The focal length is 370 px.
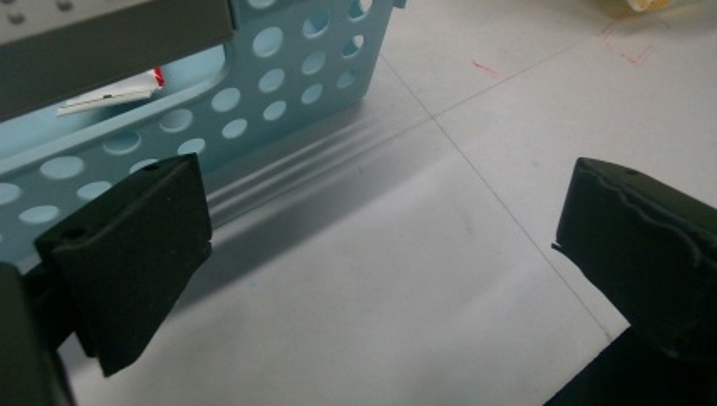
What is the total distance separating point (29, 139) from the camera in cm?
13.3

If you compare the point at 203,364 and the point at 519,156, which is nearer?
the point at 203,364

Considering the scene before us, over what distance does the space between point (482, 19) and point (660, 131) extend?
10.2 cm

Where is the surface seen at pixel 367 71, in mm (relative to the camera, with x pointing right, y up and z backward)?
(4, 51, -141)

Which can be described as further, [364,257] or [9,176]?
[364,257]

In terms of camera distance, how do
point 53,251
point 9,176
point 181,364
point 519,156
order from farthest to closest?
point 519,156 > point 181,364 > point 9,176 > point 53,251

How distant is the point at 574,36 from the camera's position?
194 mm

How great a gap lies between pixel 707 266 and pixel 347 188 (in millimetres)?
107

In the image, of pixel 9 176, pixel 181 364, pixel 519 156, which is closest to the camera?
pixel 9 176

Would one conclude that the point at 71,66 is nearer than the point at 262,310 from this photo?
Yes

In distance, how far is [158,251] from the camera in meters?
0.070

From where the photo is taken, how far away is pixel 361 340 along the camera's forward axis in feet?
0.397

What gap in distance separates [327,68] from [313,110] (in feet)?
0.076

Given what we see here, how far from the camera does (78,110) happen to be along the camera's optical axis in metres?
0.128

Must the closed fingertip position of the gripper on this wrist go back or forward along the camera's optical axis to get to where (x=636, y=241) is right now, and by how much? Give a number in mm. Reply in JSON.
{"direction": "back", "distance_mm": 44}

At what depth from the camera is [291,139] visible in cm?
14.9

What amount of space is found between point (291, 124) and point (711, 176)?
0.614ft

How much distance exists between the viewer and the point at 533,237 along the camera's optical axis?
14.3cm

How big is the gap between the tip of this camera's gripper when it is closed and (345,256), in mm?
35

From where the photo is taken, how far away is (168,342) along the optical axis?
115 mm

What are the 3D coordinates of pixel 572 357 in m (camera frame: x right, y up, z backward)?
(0.074, -0.054, -0.126)

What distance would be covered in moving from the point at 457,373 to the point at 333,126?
0.340ft

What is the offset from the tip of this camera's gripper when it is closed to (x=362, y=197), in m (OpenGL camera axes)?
(-0.003, -0.002, -0.034)

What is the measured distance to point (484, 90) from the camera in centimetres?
17.1

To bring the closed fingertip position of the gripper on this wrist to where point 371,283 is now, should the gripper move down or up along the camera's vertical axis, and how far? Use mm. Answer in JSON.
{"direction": "down", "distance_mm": 33}

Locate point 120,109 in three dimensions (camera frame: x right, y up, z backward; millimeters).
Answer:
(-90, 35, -137)

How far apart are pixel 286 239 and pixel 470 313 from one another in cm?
7.0
